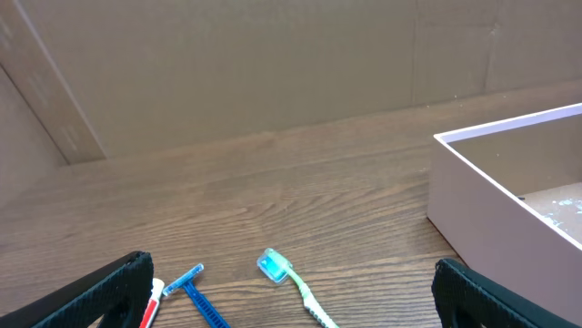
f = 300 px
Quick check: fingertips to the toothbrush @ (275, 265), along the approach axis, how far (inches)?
5.9
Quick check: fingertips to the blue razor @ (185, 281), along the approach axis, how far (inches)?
5.6
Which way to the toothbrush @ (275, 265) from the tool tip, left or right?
left
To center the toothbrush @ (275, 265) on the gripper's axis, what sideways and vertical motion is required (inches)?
0.6 left and 5.8 down
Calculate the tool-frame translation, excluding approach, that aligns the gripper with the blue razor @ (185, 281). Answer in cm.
10.7 left and 16.3 down
